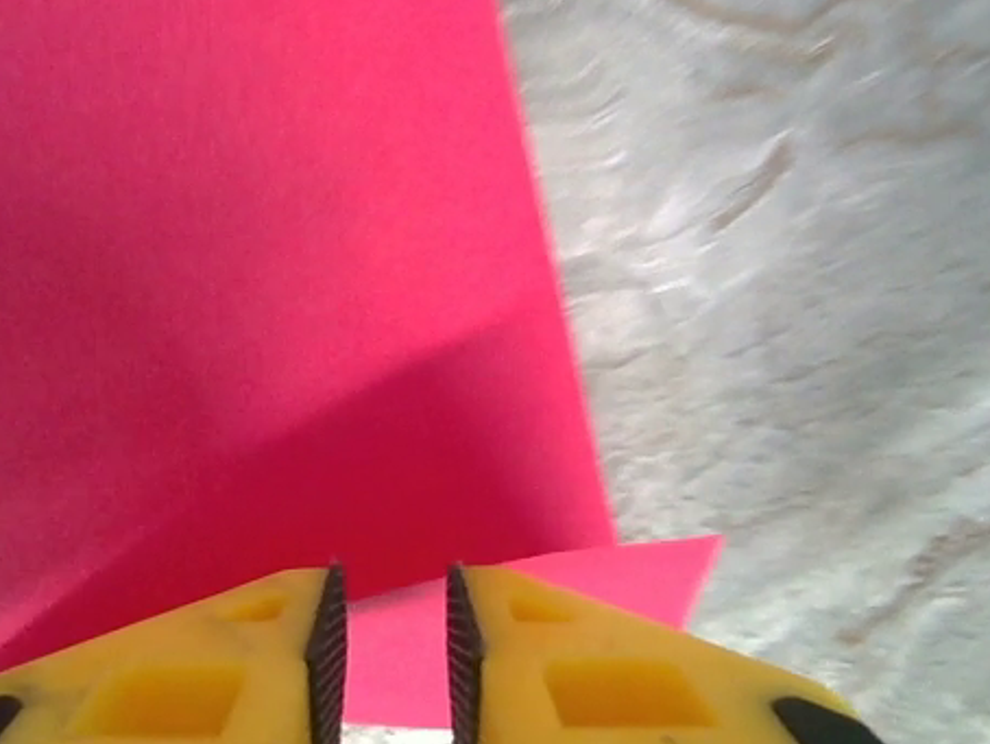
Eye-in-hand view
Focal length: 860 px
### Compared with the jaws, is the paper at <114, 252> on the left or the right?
Left.

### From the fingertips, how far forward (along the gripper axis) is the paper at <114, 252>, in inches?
1.0 in.

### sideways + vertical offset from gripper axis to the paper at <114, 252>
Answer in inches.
Left by 1.3 in; up by 1.3 in.

